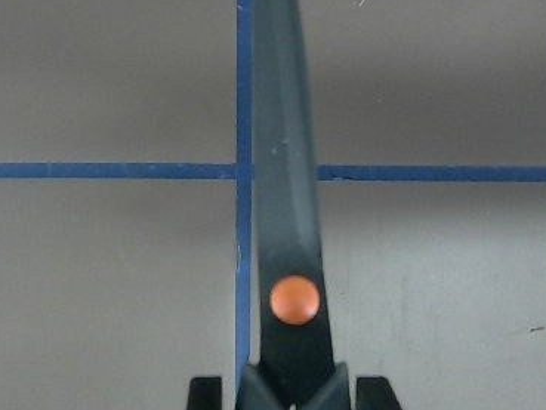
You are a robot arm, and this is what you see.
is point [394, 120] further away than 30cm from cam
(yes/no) Yes
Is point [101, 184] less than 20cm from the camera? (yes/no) No
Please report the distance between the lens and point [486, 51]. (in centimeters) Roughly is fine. 44cm
